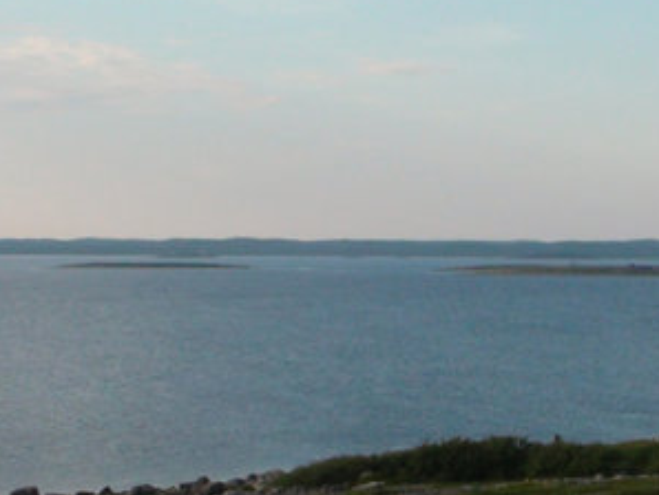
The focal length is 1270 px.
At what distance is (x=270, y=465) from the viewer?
5915cm

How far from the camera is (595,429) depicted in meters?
66.5

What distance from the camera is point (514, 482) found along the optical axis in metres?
42.8

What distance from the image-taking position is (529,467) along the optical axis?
45.1 metres

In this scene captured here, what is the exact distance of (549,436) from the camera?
64.4 metres
